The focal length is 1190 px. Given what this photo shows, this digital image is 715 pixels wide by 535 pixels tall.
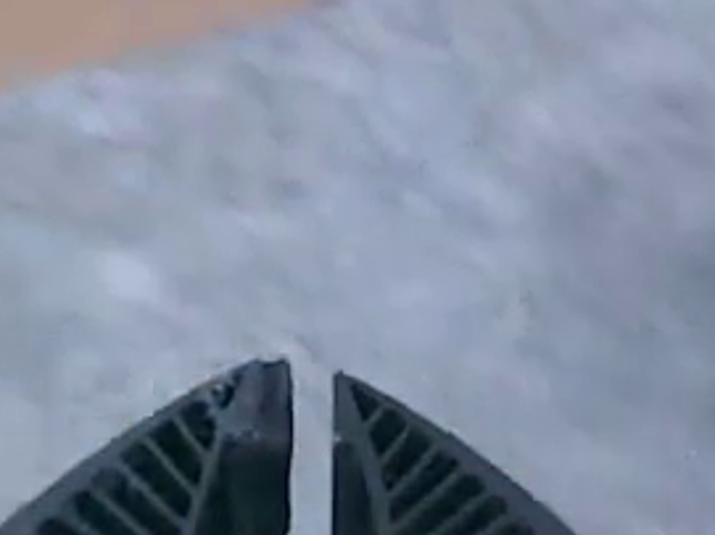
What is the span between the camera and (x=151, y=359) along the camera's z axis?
10.20 inches

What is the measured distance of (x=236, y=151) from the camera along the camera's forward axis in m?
0.268

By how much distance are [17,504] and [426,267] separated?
9.9 cm

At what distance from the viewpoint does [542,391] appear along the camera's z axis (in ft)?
0.812

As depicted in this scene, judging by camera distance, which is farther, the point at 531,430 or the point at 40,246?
the point at 40,246

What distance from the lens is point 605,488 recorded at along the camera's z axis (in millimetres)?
241

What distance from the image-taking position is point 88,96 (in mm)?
276

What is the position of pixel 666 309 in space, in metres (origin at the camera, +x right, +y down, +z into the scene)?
(0.065, 0.009, 0.248)

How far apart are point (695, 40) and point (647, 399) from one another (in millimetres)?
81

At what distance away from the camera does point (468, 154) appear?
262 mm

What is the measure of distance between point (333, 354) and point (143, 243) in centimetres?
5.0

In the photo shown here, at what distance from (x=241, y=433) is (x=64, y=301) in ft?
0.514

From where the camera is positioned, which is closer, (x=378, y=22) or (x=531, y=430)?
(x=531, y=430)

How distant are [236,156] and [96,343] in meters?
0.051

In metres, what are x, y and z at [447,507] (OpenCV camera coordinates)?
(0.008, 0.022, 0.111)

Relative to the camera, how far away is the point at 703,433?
0.242 metres

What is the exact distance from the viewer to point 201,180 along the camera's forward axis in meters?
0.268

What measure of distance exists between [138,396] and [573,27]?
12.6cm

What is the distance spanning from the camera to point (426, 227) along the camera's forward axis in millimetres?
259

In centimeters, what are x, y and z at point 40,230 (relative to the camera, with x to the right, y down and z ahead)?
(-7.1, -0.8, 26.9)
